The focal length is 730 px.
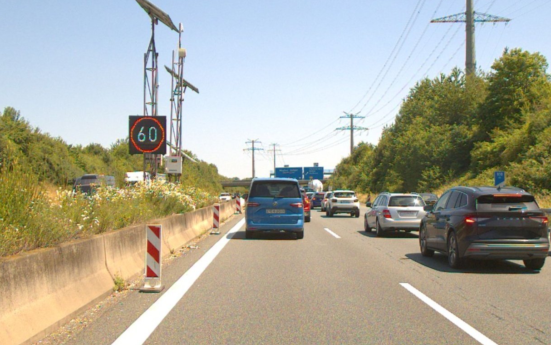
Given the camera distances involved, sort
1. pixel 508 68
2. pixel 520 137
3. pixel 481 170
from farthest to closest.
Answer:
pixel 508 68
pixel 481 170
pixel 520 137

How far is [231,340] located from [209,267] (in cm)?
679

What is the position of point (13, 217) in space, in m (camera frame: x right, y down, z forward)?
(-3.01, 0.49, 8.46)

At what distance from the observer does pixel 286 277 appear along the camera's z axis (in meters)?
12.9

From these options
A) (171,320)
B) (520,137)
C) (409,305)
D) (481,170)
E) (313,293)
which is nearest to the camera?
(171,320)

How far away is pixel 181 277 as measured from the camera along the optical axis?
1257 cm

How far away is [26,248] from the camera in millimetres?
8106

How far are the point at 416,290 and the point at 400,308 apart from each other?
73.7 inches

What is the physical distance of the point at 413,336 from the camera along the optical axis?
25.3ft

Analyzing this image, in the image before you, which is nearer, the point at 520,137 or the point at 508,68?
the point at 520,137

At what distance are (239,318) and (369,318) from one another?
1.57 meters

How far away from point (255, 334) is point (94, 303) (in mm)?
2716

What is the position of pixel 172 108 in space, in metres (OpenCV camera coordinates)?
(-3.82, -2.25, 27.37)

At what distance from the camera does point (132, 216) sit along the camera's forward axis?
1488 centimetres

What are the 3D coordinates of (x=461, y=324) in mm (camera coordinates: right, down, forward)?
(2128, 1661, 8351)

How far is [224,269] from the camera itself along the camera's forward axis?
13935mm

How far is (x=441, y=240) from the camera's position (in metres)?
15.9

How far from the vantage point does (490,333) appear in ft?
25.9

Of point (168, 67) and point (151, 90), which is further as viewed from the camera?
point (168, 67)

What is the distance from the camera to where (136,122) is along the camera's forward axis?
22.3m

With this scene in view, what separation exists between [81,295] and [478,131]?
6703 cm

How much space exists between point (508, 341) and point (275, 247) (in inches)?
471

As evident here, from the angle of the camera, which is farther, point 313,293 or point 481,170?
point 481,170
